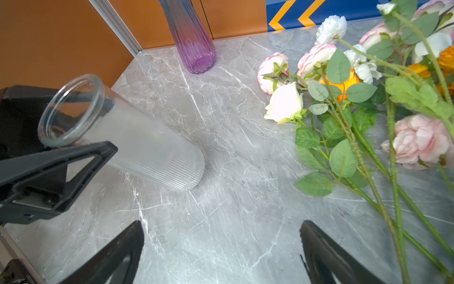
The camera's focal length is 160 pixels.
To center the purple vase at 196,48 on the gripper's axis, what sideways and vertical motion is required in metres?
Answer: The alignment correction needed for the purple vase at 196,48 in the end effector's frame is 0.063 meters to the left and 0.093 meters up.
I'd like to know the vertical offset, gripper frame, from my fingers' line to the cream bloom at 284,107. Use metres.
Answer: In the end effector's frame, the cream bloom at 284,107's up/down displacement from the approach line is 0.004 meters up.
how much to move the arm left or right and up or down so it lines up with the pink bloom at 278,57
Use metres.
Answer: To center the pink bloom at 278,57 on the tool axis, the gripper moves 0.117 meters to the right and 0.077 meters up.
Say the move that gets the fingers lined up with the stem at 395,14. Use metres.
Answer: In the plane at right angles to the fingers, the tool must move to align with the stem at 395,14 by 0.278 meters to the right and 0.136 meters up.
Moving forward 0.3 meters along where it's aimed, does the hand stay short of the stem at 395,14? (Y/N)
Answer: N
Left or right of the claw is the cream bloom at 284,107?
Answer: To grasp the cream bloom at 284,107, the jaws have to slide right.
